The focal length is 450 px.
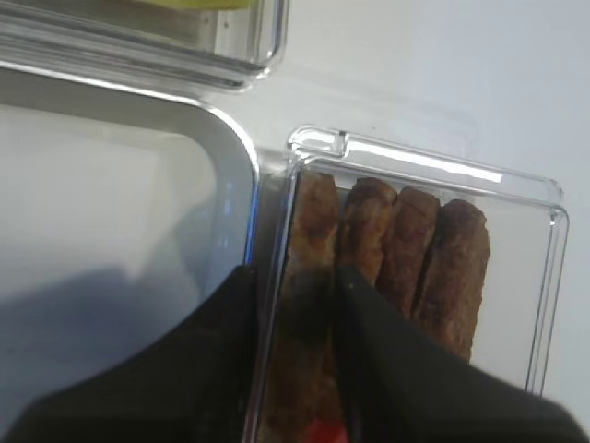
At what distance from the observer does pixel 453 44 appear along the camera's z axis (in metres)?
0.234

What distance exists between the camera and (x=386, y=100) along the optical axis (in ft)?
0.720

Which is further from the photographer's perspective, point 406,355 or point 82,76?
point 82,76

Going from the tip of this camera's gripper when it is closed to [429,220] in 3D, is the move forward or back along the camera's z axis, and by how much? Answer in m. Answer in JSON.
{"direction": "forward", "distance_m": 0.044}

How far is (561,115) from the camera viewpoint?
0.268m

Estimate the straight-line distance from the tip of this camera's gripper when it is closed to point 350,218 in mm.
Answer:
40

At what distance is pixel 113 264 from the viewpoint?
0.174m

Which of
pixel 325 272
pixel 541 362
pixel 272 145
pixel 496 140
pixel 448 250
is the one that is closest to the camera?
pixel 325 272

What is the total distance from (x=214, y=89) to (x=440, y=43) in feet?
0.411

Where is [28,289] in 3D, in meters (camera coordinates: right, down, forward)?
(-0.097, 0.029, 0.164)

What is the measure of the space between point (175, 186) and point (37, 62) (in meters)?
0.063

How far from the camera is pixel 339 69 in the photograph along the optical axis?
209mm

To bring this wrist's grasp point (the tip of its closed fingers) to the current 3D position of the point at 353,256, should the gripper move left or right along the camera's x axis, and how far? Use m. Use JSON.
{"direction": "right", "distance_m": 0.019}

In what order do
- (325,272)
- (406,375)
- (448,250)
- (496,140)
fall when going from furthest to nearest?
(496,140) > (448,250) > (325,272) > (406,375)

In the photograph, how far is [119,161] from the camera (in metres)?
0.173

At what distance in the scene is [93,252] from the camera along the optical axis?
6.74 inches

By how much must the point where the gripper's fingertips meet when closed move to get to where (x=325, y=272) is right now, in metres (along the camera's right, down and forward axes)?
(0.009, -0.005, 0.014)

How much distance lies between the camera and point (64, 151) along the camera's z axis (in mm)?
166

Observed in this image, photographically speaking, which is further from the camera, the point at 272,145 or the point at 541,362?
the point at 541,362

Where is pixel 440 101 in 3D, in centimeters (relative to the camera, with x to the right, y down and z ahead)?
(7.3, -5.5, 23.2)

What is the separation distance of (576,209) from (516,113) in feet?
0.250

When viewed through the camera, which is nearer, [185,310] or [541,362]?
[185,310]

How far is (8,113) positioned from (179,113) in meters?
0.058

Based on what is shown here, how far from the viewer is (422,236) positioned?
0.534 feet

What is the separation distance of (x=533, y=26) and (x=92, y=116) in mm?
237

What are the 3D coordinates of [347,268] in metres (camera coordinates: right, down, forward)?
(0.013, 0.016, 0.118)

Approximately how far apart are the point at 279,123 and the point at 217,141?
0.031m
